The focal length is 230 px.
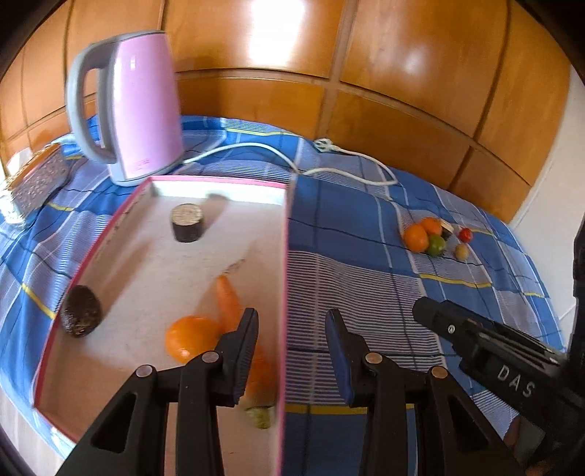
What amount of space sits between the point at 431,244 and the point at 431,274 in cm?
4.6

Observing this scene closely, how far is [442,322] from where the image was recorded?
10.9 cm

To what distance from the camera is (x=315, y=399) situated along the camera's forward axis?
0.446 ft

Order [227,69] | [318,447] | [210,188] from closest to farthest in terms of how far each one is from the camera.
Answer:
1. [318,447]
2. [210,188]
3. [227,69]

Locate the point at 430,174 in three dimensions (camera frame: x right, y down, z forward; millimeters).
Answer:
(356, -204, 463)

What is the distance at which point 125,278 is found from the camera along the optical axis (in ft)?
0.558

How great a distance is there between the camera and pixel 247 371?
83 millimetres

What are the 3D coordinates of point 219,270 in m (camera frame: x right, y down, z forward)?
(-0.064, 0.014, 0.197)

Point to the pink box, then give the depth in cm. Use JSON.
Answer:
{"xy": [205, 180], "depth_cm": 25.5}

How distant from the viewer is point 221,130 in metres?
0.401

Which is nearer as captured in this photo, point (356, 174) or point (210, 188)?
point (210, 188)

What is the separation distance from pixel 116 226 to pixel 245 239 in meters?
0.148

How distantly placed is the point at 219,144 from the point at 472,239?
53.6cm

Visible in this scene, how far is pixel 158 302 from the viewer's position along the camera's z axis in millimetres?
163

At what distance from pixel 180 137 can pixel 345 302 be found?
13.41 inches

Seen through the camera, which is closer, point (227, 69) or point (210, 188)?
point (210, 188)

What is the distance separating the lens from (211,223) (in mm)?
236

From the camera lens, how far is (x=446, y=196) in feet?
1.412
